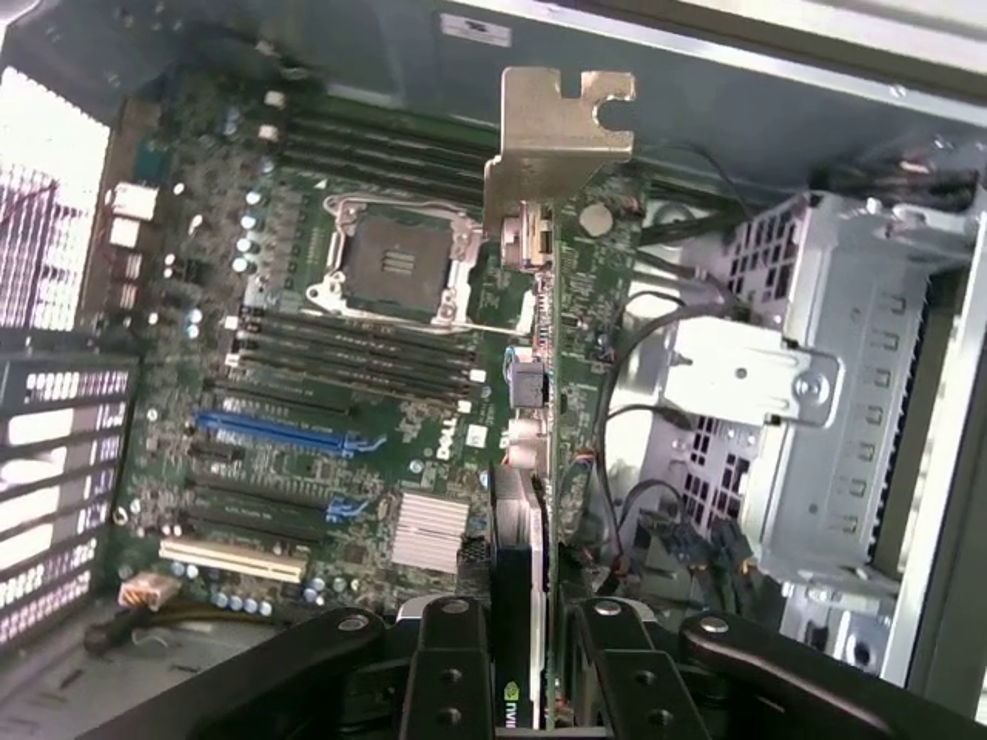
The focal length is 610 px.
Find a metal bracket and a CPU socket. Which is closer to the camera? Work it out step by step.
Metal bracket: pixel (552, 137), depth ≈ 10.9 cm
CPU socket: pixel (403, 255), depth ≈ 37.2 cm
Depths: 10.9 < 37.2
Answer: metal bracket
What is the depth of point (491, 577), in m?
0.13
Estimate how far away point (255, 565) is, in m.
0.36
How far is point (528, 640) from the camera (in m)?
0.13
